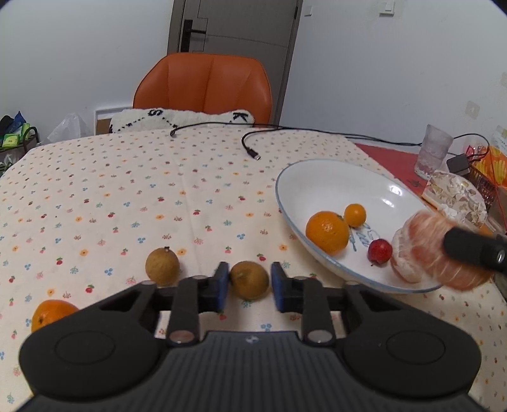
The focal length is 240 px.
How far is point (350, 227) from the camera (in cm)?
23.5
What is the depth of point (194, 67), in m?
0.693
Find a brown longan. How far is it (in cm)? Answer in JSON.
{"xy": [249, 280], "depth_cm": 15.1}
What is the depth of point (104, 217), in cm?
19.8
